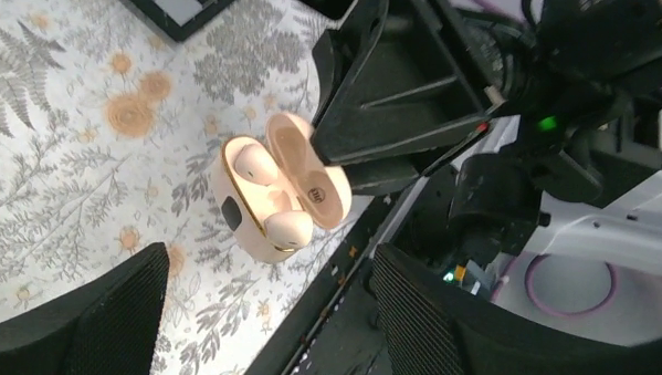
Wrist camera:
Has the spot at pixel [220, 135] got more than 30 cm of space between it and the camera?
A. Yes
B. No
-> A. Yes
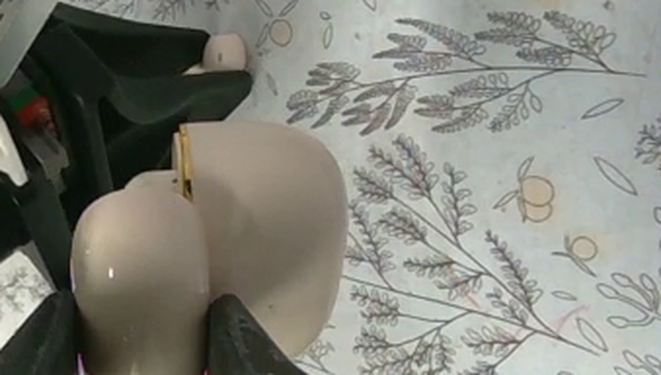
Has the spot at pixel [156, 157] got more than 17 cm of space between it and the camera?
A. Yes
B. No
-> A. Yes
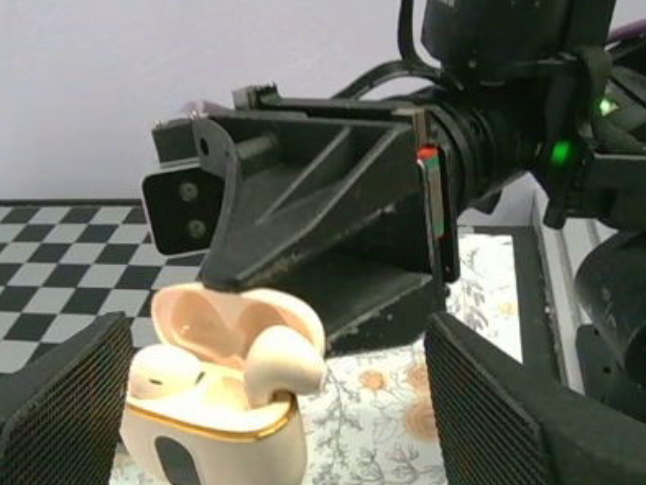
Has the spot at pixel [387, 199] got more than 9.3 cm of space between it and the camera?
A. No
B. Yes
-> B. Yes
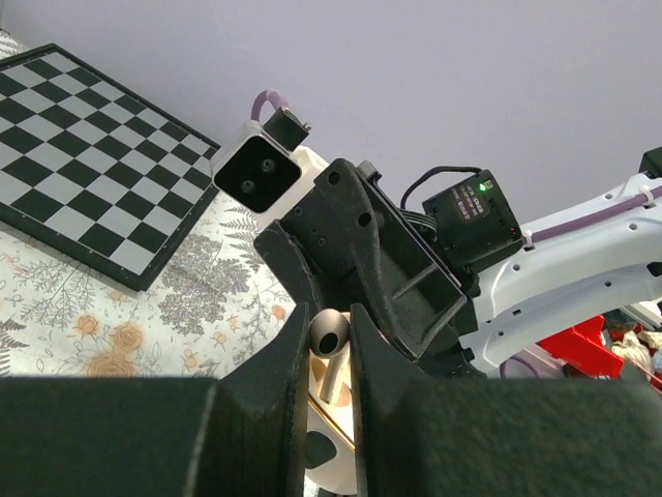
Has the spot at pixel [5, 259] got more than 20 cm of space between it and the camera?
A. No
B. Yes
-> B. Yes
